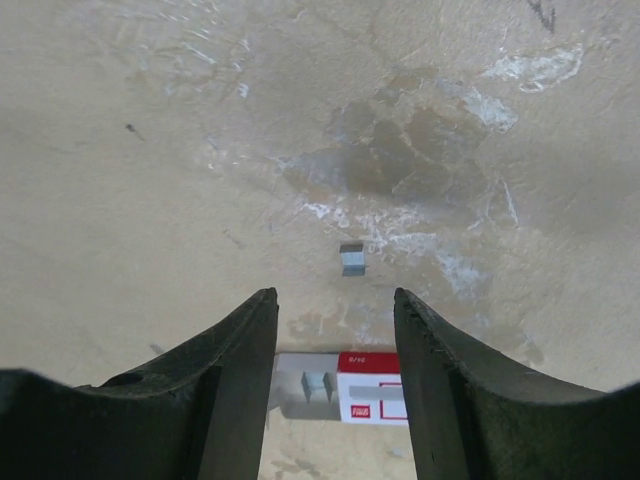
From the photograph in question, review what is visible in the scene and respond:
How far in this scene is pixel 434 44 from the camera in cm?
15.0

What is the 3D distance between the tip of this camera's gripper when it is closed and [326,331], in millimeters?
74

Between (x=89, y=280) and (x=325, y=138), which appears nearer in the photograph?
(x=325, y=138)

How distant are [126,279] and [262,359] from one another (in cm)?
13.1

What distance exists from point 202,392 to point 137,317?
17.9 cm

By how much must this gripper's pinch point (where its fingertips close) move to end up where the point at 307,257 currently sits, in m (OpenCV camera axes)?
(-0.010, -0.020, 0.052)

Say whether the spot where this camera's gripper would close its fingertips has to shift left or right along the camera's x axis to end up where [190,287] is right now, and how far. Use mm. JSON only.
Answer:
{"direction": "left", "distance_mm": 68}

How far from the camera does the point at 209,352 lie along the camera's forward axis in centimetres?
9.1

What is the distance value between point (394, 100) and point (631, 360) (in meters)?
0.171

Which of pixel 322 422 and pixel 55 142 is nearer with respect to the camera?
pixel 55 142

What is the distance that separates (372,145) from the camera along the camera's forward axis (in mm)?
170

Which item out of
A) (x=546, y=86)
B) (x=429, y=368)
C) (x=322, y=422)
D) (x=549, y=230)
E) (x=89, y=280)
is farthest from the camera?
(x=322, y=422)

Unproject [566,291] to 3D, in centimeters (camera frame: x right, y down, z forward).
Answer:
(11.1, 2.3, 18.9)

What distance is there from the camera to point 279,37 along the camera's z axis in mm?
156

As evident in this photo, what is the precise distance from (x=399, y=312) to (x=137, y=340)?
0.167 metres

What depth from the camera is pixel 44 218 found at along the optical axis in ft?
0.689

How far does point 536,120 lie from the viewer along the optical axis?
15.7 centimetres

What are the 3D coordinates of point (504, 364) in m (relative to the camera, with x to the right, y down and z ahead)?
(0.035, 0.024, 0.081)

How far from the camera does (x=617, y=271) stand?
0.593 feet

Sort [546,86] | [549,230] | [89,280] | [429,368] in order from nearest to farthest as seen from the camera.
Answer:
[429,368] → [546,86] → [549,230] → [89,280]

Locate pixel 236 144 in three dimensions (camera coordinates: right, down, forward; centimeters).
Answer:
(-3.4, -3.9, 17.8)

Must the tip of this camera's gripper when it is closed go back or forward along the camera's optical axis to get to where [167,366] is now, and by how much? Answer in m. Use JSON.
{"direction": "back", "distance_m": 0.064}

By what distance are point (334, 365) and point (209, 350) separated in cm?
14.2

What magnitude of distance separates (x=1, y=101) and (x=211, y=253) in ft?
0.345

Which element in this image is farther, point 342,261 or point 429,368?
point 342,261

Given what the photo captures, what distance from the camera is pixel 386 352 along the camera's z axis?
0.220 metres

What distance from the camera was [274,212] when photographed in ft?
0.625
